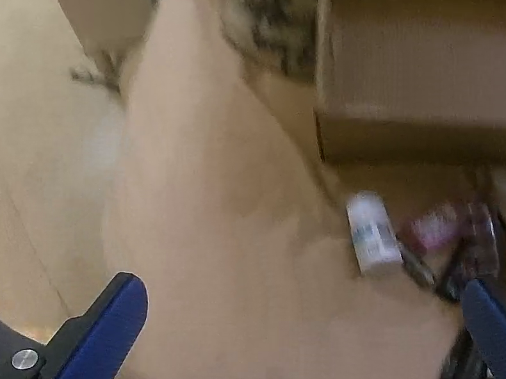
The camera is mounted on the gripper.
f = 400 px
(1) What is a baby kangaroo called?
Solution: A joey
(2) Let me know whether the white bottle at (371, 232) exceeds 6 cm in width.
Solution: Nope
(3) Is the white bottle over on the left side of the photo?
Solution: No, the white bottle is on the right side of the photo.
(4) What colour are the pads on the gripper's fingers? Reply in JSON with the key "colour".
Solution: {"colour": "blue"}
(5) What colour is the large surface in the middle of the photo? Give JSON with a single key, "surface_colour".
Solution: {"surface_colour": "light brown"}
